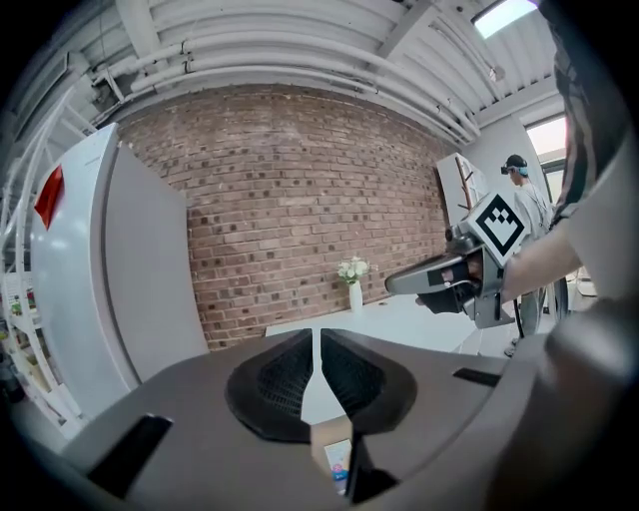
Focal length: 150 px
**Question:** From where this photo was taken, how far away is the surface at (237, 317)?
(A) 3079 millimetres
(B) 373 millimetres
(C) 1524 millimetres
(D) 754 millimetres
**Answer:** D

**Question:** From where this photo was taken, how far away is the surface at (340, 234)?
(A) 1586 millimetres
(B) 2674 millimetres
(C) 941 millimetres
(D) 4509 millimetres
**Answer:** C

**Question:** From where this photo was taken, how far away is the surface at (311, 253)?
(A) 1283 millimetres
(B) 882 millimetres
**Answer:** B

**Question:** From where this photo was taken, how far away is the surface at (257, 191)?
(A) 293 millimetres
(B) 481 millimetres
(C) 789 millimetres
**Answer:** C

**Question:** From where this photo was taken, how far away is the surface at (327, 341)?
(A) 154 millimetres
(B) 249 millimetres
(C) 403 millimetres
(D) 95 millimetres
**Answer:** D

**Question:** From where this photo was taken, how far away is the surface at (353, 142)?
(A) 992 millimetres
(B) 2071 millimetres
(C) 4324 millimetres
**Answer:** A

